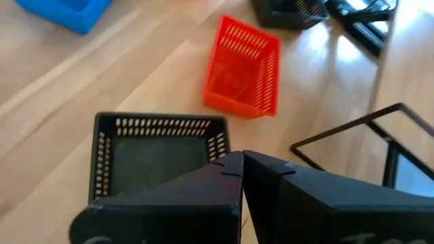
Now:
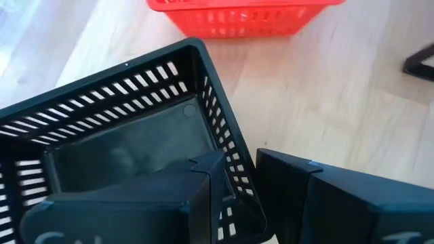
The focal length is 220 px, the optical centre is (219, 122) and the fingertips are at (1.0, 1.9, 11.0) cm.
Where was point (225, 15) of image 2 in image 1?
[228, 104]
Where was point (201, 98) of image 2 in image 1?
[207, 140]
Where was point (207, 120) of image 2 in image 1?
[206, 152]
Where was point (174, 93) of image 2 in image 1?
[197, 133]
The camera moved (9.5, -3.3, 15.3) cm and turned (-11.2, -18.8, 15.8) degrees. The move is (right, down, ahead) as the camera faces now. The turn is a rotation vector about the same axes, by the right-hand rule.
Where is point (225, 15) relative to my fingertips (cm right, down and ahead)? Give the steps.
Match in image 1: (228, 104)
Lens distortion: small
Without the rotation = (228, 104) rotated by (11.2, 18.8, -15.8) degrees = (293, 44)
Shift in x = 293 - 225 = 68 px
Pixels from centre = 293 - 219 = 74 px
Depth = (focal length × move right - pixels from centre × move ahead) / shift = (220 × 9.5 - 74 × 15.3) / 68 = (2090 - 1132.2) / 68 = 957.8 / 68 = 14.1 cm
Right of the camera = (x - centre x) × depth / focal length = (225 - 219) × 14.1 / 220 = 0.4 cm
Down from the camera = (y - centre y) × depth / focal length = (15 - 122) × 14.1 / 220 = -6.9 cm
From the fingertips = (right, down, depth) - fingertips = (0.4, -6.9, 14.1) - (1.0, 1.9, 11.0) = (-0.6, -8.8, 3.1) cm
Between the fingers? no
